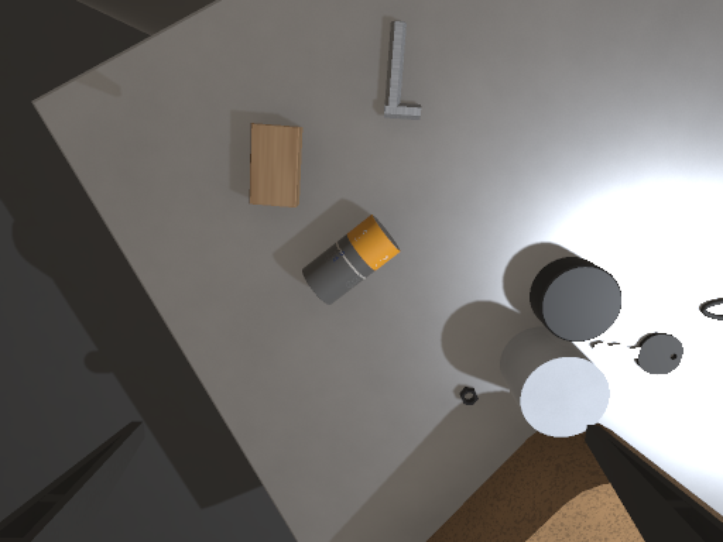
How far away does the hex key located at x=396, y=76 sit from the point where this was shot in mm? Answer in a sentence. The estimated depth of the hex key located at x=396, y=76 from the camera is 265 mm.
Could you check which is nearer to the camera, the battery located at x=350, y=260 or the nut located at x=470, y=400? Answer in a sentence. Comparing how far the battery located at x=350, y=260 and the nut located at x=470, y=400 are from the camera, the nearer is the battery.
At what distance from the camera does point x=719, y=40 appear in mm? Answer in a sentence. Measured from the camera, point x=719, y=40 is 265 mm away.
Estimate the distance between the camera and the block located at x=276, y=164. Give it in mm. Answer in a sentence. The camera's distance to the block located at x=276, y=164 comes out to 269 mm.
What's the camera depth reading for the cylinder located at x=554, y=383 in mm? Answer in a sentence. Looking through the camera, the cylinder located at x=554, y=383 is about 268 mm away.
